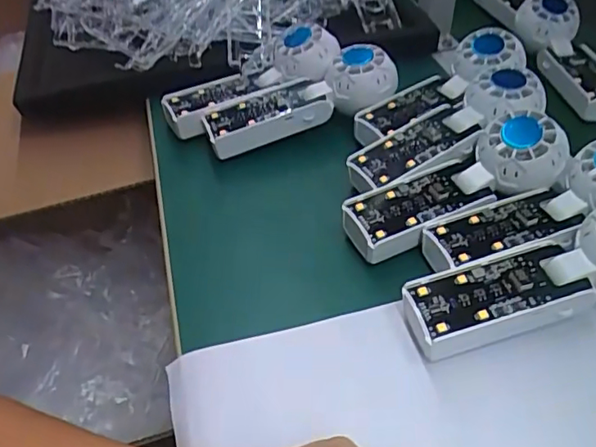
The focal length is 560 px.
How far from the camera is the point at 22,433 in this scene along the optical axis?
0.32 meters

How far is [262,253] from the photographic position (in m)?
0.55

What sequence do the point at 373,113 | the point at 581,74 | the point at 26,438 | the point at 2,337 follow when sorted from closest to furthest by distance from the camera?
the point at 26,438 → the point at 373,113 → the point at 581,74 → the point at 2,337

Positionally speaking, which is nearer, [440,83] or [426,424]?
[426,424]

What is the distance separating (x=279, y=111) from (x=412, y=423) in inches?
10.42

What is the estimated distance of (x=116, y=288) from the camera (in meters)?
0.80

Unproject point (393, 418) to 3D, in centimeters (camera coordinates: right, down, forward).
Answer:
(6.1, 12.4, 35.6)

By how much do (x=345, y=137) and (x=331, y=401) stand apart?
0.23 meters

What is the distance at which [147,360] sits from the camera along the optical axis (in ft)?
2.43

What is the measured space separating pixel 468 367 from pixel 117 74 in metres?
0.46

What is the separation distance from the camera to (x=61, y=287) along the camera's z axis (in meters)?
0.79

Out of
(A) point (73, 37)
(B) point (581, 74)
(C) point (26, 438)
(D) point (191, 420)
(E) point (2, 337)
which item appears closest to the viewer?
(C) point (26, 438)

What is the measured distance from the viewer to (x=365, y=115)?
47.1cm

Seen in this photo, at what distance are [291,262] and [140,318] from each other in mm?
308

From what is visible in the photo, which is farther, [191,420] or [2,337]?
[2,337]

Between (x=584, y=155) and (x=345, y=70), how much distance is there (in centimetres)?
19.9

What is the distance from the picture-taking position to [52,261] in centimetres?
76.8

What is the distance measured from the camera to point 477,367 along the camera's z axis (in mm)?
339

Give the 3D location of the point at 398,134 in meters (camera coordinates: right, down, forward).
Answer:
(0.079, -0.070, 0.442)

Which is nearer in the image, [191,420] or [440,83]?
[191,420]

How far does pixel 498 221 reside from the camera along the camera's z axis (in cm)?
38.1

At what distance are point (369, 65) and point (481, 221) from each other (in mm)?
176

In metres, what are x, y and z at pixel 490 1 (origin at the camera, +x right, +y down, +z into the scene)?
(0.272, -0.313, 0.784)
